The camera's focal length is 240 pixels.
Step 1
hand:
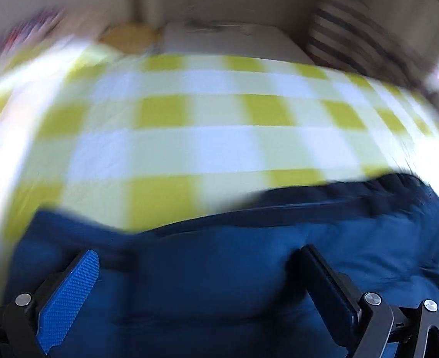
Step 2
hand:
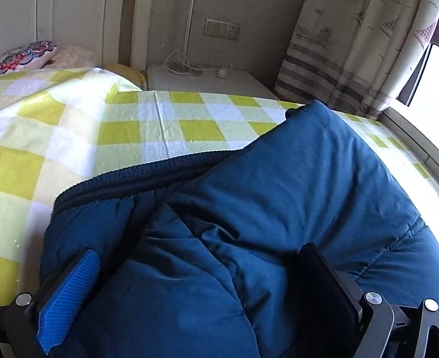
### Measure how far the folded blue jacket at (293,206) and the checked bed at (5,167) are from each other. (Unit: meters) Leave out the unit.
0.227

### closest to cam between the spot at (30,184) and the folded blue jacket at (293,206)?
folded blue jacket at (293,206)

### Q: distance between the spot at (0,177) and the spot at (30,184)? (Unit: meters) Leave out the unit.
0.031

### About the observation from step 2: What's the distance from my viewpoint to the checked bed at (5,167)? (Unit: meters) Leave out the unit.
0.146

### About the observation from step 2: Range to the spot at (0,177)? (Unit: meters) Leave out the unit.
0.138

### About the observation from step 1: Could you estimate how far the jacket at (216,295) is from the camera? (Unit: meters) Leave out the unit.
0.104

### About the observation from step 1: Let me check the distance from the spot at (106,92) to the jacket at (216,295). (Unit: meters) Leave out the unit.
0.244

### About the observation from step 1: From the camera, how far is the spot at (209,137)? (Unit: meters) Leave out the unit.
0.215

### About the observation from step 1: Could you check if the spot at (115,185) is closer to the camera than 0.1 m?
No

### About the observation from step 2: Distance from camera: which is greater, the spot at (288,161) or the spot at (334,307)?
spot at (288,161)

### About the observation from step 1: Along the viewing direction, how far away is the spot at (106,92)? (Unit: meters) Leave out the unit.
0.241

